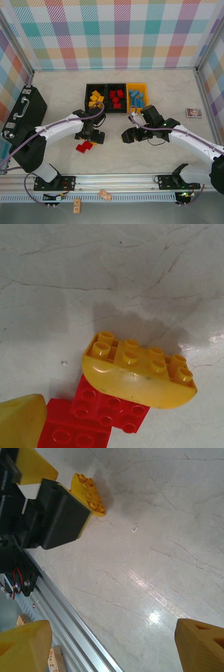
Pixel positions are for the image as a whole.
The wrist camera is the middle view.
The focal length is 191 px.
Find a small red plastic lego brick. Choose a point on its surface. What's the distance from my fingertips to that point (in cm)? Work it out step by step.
Where the fingertips would meet: at (137, 404), depth ≈ 9.3 cm
Small red plastic lego brick: at (109, 409), depth ≈ 12.3 cm
Forward = object depth - fingertip depth = 12.3 - 9.3 = 3.0 cm
Right of the fingertips ≈ -1.8 cm
Down from the fingertips ≈ 1.5 cm
Total distance = √(forward² + right² + down²) = √(3.0² + (-1.8)² + 1.5²) = 3.8 cm
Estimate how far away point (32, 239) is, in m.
0.10
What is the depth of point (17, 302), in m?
0.12
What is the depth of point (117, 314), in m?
0.12
